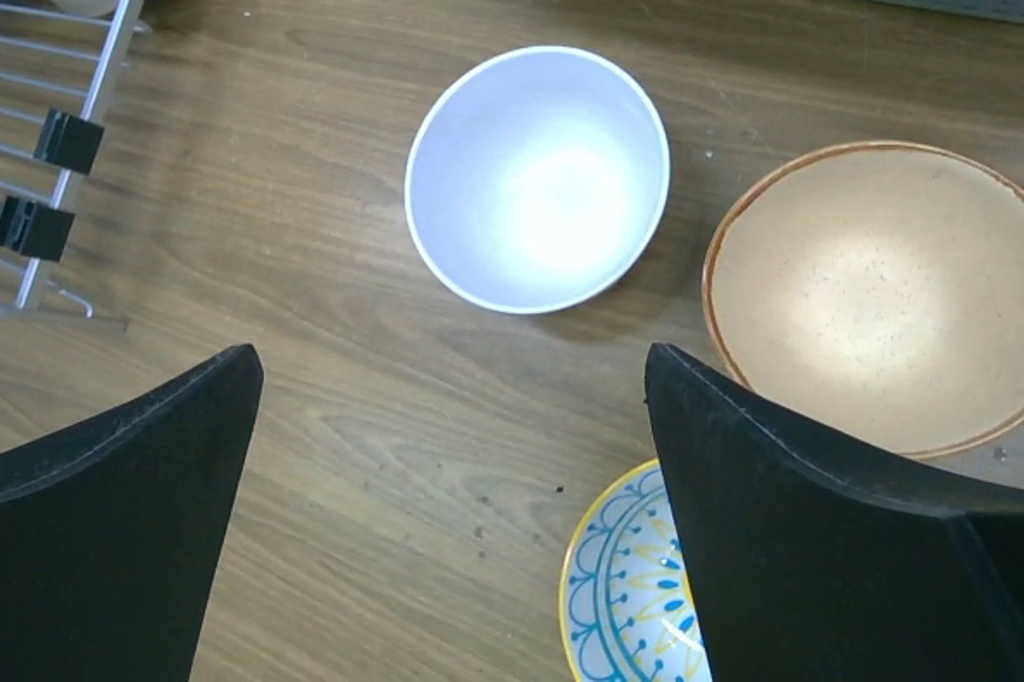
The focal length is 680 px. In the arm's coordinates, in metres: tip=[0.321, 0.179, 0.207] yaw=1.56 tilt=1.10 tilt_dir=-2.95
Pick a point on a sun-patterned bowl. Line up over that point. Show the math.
Sun-patterned bowl: at (628, 605)
Where the gripper would land: (611, 383)
Error right in the picture ~ 0.006 m
Error up in the picture ~ -0.096 m
Picture right, in the arm's axes = (cos(yaw), sin(yaw)) = (cos(1.56), sin(1.56)) = (0.011, 1.000)
Picture up, in the arm's axes = (-sin(yaw), cos(yaw)) = (-1.000, 0.011)
Move = error right * picture right + error up * picture up = 0.006 * (0.011, 1.000) + (-0.096) * (-1.000, 0.011) = (0.096, 0.005) m
New position = tip + move = (0.321, 0.179) + (0.096, 0.005) = (0.417, 0.184) m
Length of the move = sqrt(0.096**2 + 0.005**2) = 0.096 m
Lined up to begin with (within 0.02 m)? 0.096 >= 0.02, so no
